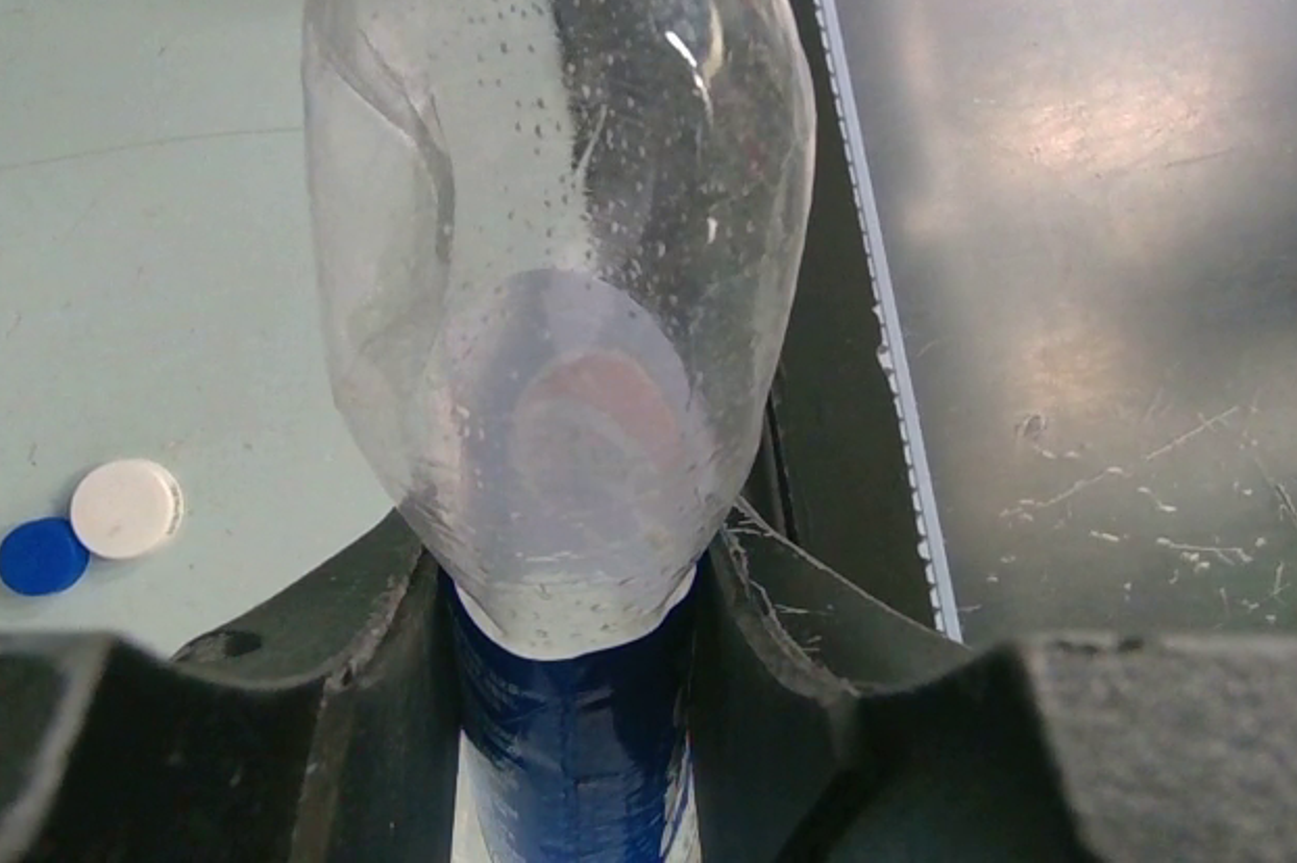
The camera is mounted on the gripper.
Pick the bottle at pixel [555, 76] as your reference: is the blue cap at pixel [40, 559] to the left or to the right in the frame?
=> left
Taking the white cap at pixel [126, 509] as reference, does the bottle at pixel [555, 76] lie to the right or left of it in the picture?
=> right
Look at the white cap at pixel [126, 509]. Is the bottle at pixel [555, 76] farther from the camera than that, or closer?
=> closer
Would a finger opening of 1.9 centimetres be wide enough for the white cap at pixel [126, 509]? Answer yes or no.
=> no
